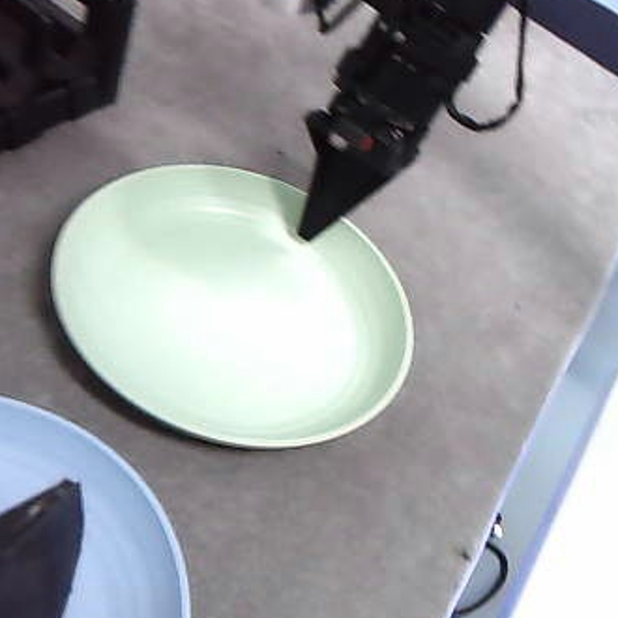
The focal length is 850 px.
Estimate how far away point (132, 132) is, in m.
0.56
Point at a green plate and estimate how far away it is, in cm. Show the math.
Pixel: (253, 336)
Endpoints: (76, 208), (386, 405)
Apparent size = √((386 − 76)² + (405 − 208)²) = 367 px
True size ≈ 20.1 cm
Distance = focal length × true size ÷ apparent size = 850 × 20.1 ÷ 367 = 46.6 cm
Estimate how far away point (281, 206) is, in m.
0.55
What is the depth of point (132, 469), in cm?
37.7
